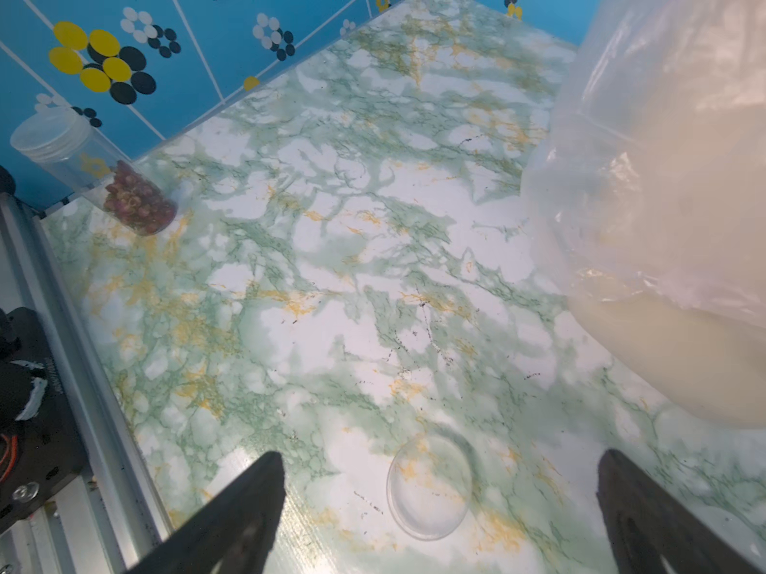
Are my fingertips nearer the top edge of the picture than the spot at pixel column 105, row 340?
No.
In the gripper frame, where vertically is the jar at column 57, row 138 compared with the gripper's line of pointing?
Target offset 6.7 cm up.
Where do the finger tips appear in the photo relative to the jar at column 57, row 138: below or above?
The finger tips appear below the jar at column 57, row 138 in the photo.
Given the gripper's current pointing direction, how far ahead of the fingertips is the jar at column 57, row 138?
I'd say 24.8 cm.
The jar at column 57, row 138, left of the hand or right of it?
Left, judging by the image.
